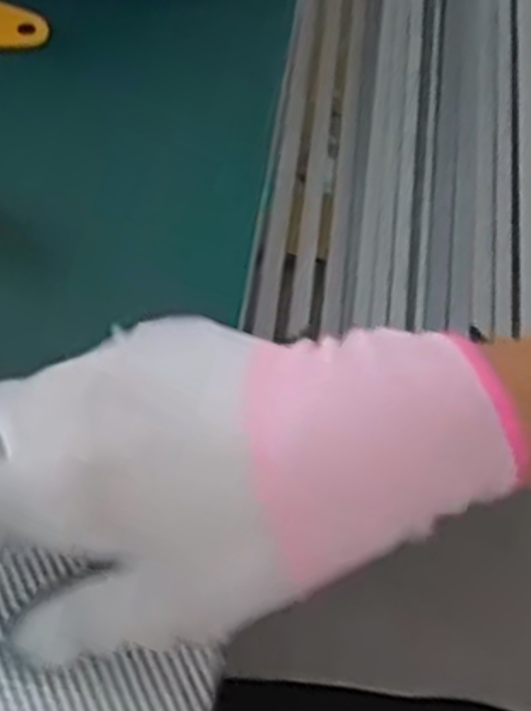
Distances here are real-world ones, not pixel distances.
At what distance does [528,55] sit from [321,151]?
19.0cm

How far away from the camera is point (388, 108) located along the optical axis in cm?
75.7

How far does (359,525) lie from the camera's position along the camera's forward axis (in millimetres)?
301

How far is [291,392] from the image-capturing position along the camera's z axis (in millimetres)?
298

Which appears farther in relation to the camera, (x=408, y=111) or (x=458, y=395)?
(x=408, y=111)

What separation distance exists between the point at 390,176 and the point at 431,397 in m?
0.455

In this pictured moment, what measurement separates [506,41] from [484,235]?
0.503ft

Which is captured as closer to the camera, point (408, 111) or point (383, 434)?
point (383, 434)

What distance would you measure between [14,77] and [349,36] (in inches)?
14.51

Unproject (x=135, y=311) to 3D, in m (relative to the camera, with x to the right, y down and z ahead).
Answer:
(-0.052, -0.018, 0.447)

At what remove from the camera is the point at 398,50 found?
2.566ft

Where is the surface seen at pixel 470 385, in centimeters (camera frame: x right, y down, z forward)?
(5.2, 0.7, 29.5)

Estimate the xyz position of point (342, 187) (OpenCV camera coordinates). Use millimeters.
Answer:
(49, -107, 703)

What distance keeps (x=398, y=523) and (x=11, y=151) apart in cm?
22.7

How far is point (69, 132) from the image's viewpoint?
45.9cm

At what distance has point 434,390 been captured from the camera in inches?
11.57

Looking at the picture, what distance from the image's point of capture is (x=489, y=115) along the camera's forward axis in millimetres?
741

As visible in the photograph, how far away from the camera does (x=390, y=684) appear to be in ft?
1.773

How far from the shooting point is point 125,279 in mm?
449
